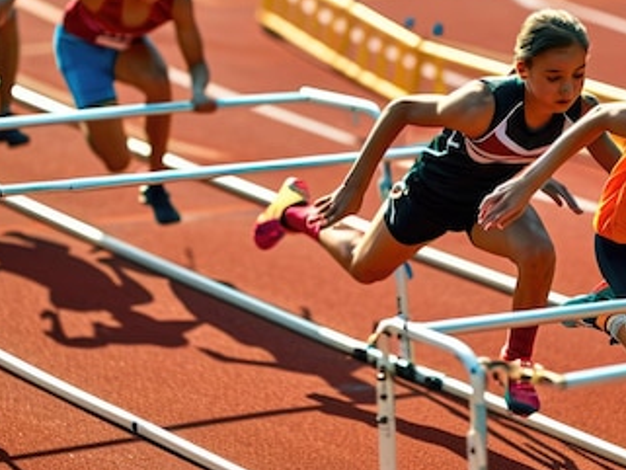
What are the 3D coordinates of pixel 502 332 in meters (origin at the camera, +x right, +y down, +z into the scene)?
(1.02, 0.53, 9.39)

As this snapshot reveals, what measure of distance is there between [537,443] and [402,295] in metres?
1.06

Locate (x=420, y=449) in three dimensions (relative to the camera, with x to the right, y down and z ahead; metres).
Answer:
(0.50, 1.00, 8.16)

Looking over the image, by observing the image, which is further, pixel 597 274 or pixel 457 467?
pixel 597 274

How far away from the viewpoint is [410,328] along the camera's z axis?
5591mm

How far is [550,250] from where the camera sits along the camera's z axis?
728 cm

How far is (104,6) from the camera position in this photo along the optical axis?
34.3 ft

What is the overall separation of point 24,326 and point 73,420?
125cm

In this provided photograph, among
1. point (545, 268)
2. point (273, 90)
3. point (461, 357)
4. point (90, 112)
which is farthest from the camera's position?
point (273, 90)

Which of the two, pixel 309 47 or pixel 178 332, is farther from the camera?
pixel 309 47

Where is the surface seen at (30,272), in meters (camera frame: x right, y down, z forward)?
(-1.65, 0.21, 10.28)

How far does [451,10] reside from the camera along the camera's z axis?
16.2 meters

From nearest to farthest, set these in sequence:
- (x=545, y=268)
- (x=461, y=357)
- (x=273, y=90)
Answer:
(x=461, y=357), (x=545, y=268), (x=273, y=90)

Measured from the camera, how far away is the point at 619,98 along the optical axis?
1174 cm

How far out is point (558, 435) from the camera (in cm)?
821

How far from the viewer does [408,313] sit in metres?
9.43

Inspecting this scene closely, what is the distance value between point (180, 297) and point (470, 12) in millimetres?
6987

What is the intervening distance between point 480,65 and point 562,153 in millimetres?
6461

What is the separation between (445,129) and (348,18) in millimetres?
7254

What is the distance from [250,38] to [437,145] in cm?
825

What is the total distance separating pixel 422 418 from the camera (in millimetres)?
8557

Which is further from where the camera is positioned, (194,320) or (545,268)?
(194,320)

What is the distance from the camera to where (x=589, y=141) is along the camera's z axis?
21.1 feet
